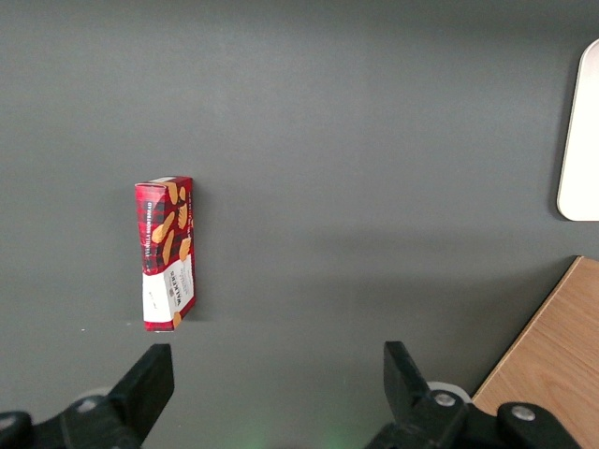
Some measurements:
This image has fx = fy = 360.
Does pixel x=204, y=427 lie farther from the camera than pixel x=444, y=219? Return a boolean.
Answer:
True
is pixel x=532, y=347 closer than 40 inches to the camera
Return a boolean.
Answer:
True
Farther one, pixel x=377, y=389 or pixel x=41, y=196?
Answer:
Pixel x=377, y=389.
